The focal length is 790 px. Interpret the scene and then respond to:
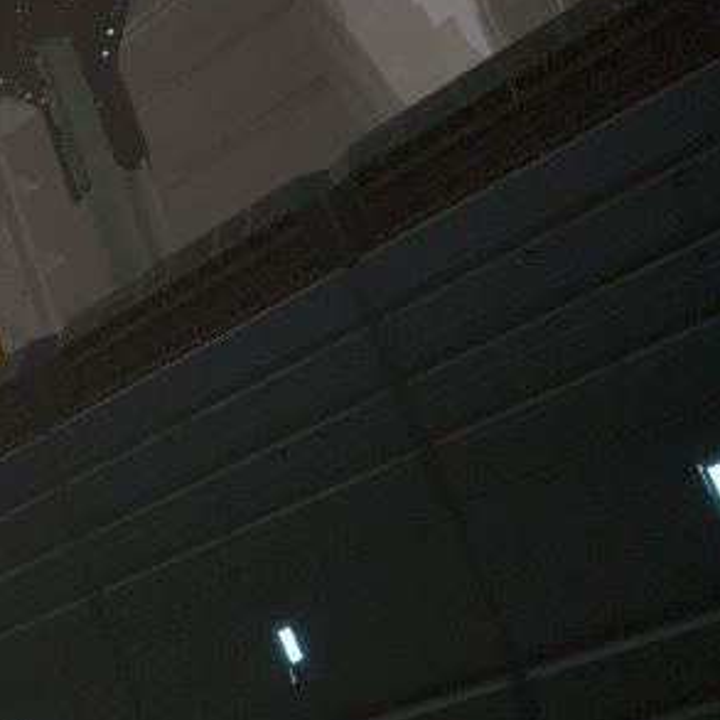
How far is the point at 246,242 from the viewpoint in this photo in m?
12.5

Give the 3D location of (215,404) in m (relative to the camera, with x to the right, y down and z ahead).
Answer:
(-2.24, 0.73, 12.05)

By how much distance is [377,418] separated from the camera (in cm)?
1078

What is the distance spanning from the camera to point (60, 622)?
1238 centimetres

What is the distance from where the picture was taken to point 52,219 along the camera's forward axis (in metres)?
27.8

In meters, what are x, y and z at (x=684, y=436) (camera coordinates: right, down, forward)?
(3.90, 0.96, 9.49)

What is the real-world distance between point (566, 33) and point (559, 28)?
26 centimetres

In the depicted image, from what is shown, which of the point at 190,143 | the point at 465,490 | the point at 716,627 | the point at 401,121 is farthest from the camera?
the point at 190,143

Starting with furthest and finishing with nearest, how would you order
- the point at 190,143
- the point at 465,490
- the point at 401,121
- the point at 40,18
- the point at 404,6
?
the point at 404,6 > the point at 190,143 > the point at 40,18 > the point at 401,121 > the point at 465,490

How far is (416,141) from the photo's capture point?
1161 cm

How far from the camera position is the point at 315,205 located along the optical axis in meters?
12.1

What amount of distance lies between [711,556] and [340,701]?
5.30 metres

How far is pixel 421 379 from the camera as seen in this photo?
10.6m

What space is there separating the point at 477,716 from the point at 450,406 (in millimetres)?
4025

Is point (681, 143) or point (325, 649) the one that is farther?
point (325, 649)

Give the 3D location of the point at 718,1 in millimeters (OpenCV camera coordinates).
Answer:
(4407, -4348, 10303)

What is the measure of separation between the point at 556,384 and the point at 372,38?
71.1 m

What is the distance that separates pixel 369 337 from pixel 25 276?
21569mm

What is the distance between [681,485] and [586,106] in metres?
5.20

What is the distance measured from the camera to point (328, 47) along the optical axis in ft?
82.8

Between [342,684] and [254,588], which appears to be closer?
[342,684]

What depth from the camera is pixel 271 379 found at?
37.7 ft
